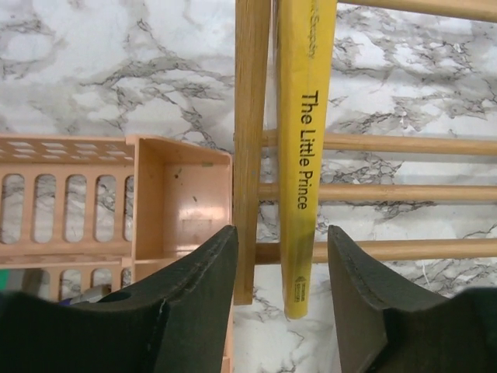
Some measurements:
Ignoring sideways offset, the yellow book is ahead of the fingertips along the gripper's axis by 0.013m.
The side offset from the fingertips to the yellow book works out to 0.009m to the right.
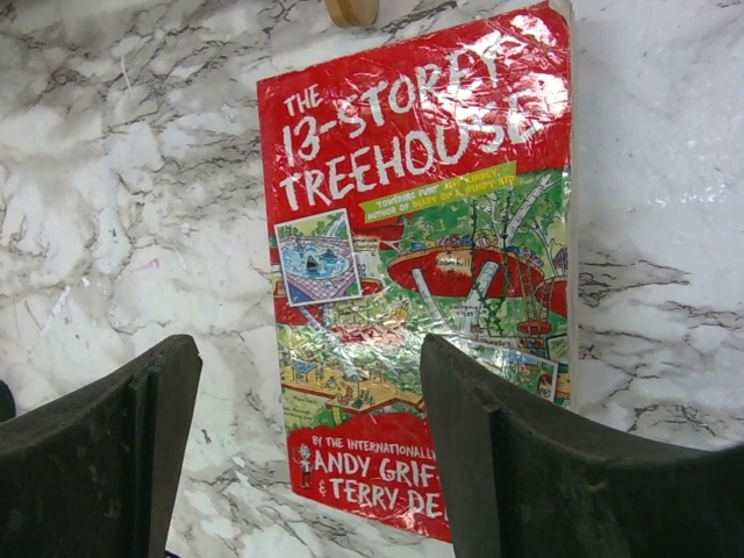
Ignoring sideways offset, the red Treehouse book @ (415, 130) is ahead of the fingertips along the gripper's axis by 0.083m.
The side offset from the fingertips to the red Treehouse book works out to 0.039m to the right.
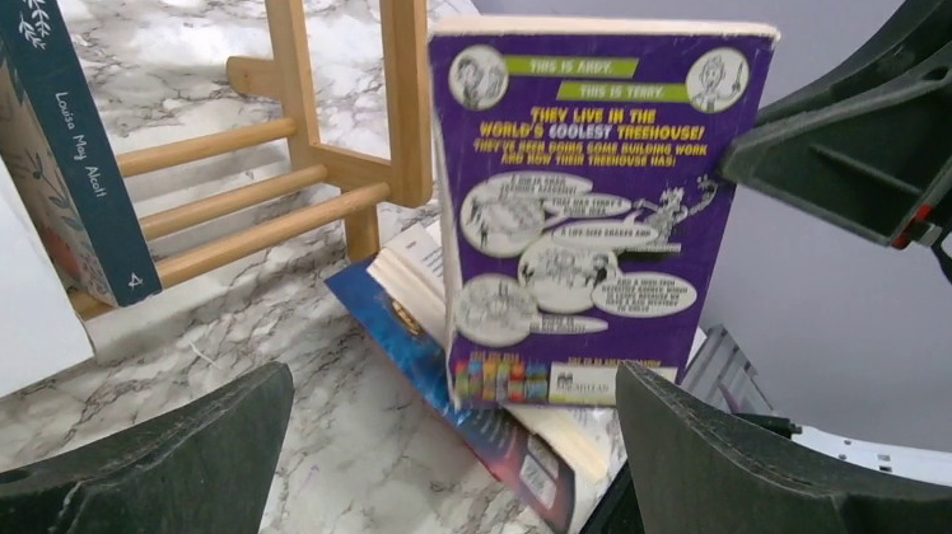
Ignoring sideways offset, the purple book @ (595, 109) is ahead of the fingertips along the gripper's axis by 0.117m.
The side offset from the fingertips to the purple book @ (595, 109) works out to 0.054m to the right.
